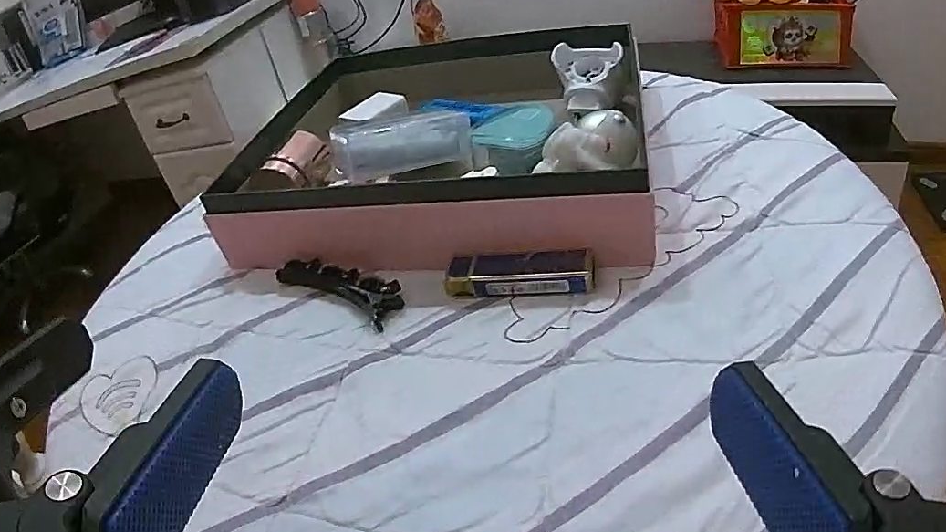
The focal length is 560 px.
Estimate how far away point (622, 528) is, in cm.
17.6
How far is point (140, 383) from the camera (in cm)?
28.3
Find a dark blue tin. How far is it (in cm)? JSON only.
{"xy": [520, 274], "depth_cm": 29.2}
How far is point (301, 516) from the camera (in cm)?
20.5
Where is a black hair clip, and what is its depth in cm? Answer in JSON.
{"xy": [342, 283], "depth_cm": 31.9}
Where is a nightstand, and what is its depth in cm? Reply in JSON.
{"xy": [784, 93], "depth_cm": 104.2}
